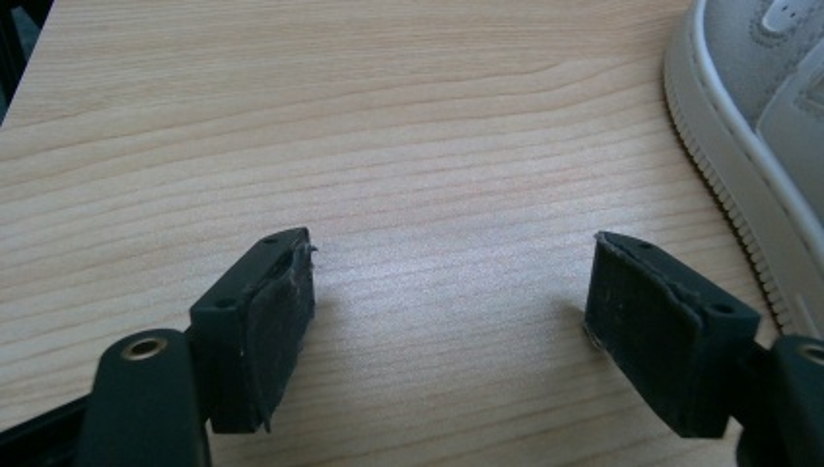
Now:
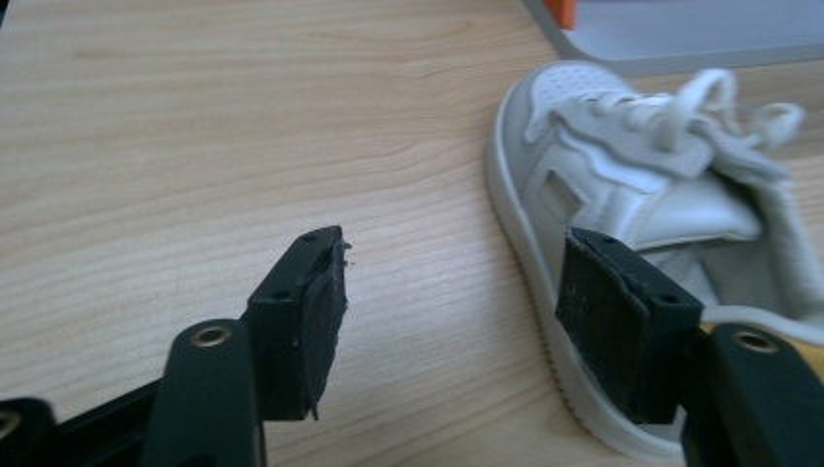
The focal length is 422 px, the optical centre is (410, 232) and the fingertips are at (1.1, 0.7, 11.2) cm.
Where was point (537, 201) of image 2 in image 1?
[801, 113]
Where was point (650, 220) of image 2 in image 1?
out of view
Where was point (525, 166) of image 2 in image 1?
[767, 67]
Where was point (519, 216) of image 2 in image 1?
[749, 144]
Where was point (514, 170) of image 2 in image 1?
[733, 80]
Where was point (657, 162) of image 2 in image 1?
out of view
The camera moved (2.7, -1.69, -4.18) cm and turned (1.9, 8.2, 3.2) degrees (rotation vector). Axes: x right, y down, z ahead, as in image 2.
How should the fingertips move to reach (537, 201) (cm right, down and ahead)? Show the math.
In image 1: (801, 113)
Lens distortion: small
Corrected for the turn = (801, 113) rotated by (-1.9, -8.2, -3.2) degrees = (693, 122)
Parallax in x = 693 - 537 = 156 px
Pixels from centre = 693 - 410 = 283 px
Depth = (focal length * move right - pixels from centre * move ahead) / parallax = (422 * 2.7 - 283 * (-4.18)) / 156 = (1139.4 - (-1182.94)) / 156 = 2322.34 / 156 = 14.9 cm
Right of the camera = (x - centre x) * depth / focal length = (537 - 410) * 14.9 / 422 = 4.5 cm
Down from the camera = (y - centre y) * depth / focal length = (201 - 232) * 14.9 / 422 = -1.1 cm
Offset = (right, down, depth) - fingertips = (4.5, -1.1, 14.9) - (1.1, 0.7, 11.2) = (3.4, -1.8, 3.7) cm
Between the fingers? no
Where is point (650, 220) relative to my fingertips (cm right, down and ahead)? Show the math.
In image 1: out of view, so can't triangulate
Estimated depth ~ 12.1 cm
Right of the camera = (x - centre x) * depth / focal length = (650 - 410) * 12.1 / 422 = 6.9 cm
Down from the camera = (y - centre y) * depth / focal length = (220 - 232) * 12.1 / 422 = -0.3 cm
Offset = (right, down, depth) - fingertips = (6.9, -0.3, 12.1) - (1.1, 0.7, 11.2) = (5.8, -1.0, 0.9) cm
Between the fingers? no
